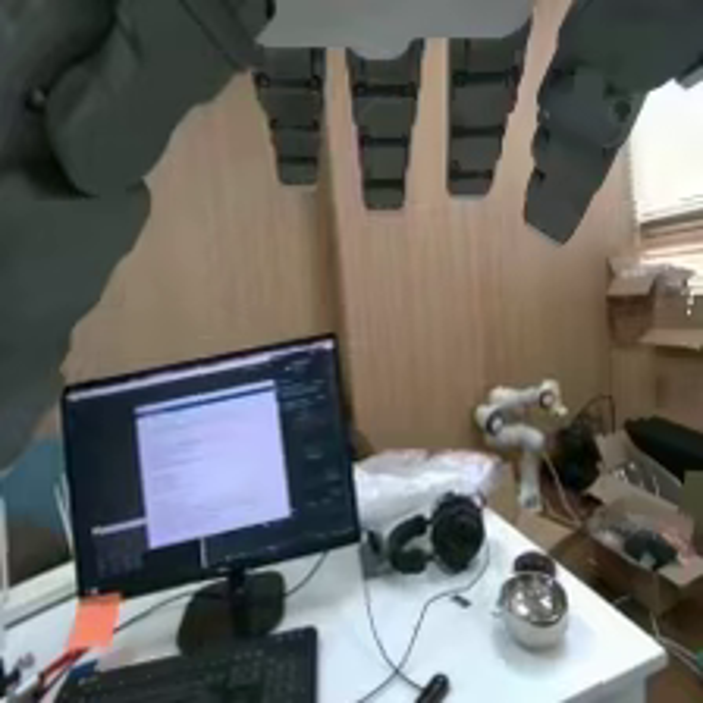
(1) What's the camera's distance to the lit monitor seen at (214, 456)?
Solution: roughly 2.8 feet
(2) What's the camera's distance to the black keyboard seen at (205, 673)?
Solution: roughly 2.4 feet
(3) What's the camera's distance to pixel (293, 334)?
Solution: roughly 8.6 feet
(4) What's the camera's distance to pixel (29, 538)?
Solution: roughly 6.8 feet
